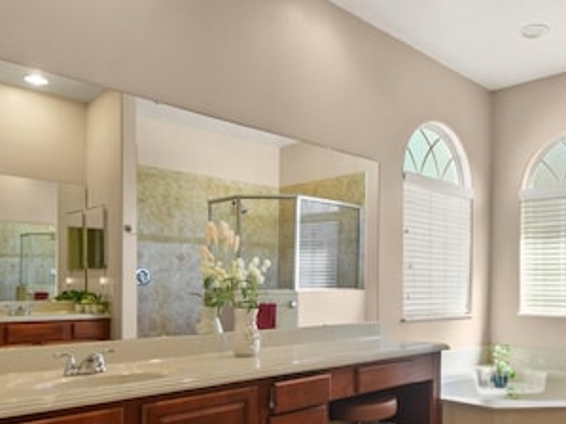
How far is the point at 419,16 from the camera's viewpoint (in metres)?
3.32

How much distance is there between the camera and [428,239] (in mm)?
3834

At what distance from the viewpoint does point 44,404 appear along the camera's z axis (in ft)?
5.72

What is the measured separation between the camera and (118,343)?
8.00 ft

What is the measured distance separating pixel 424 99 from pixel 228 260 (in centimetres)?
195

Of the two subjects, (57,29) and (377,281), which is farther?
(377,281)

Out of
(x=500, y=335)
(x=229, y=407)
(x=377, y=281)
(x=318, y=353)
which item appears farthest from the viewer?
(x=500, y=335)

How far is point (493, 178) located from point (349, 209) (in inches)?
64.0

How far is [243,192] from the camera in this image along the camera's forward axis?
291 cm

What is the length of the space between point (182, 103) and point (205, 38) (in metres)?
0.34

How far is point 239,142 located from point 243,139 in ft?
0.09

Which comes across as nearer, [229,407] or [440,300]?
[229,407]

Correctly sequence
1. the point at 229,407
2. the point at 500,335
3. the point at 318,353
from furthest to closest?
the point at 500,335, the point at 318,353, the point at 229,407

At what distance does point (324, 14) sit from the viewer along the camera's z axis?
328cm

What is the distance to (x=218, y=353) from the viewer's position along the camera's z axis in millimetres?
2706

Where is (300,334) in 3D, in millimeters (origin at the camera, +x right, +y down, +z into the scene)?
(110, 705, 3084)

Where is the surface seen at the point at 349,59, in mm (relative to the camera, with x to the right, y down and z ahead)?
(428, -911, 3384)

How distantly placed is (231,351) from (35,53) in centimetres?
148

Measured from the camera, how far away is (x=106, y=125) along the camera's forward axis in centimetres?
253

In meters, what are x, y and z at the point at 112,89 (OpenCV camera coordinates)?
(-0.67, -0.49, 2.52)

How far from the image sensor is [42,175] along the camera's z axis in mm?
2450

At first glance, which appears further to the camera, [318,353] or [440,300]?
[440,300]

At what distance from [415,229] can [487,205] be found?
91 centimetres
